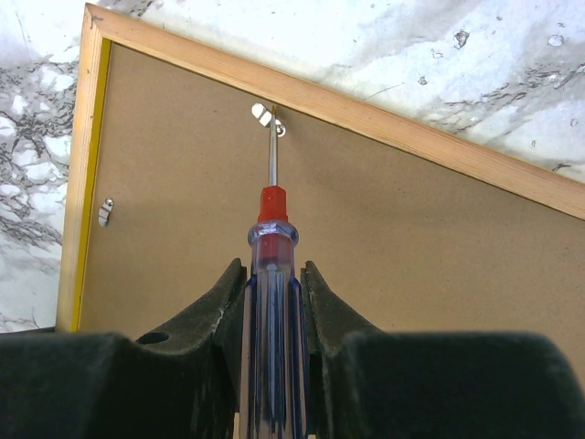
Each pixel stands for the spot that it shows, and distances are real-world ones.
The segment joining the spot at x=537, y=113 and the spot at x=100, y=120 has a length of 25.2 cm.
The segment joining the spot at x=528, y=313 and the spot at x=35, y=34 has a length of 35.5 cm.
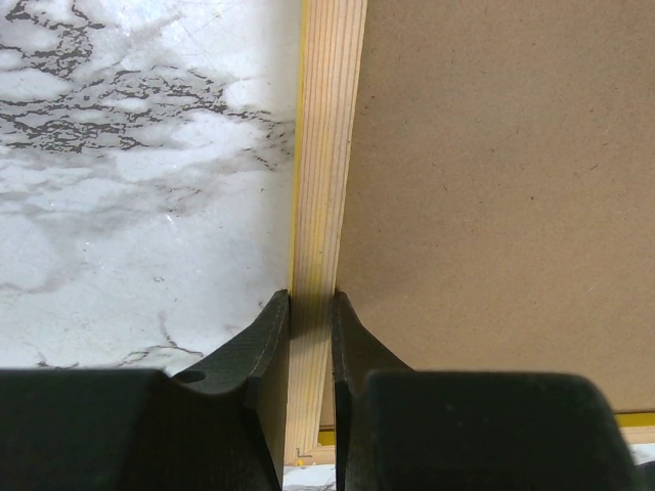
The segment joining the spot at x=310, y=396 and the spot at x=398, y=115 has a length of 11.3 cm.
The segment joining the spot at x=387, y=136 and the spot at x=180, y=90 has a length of 6.4 cm.
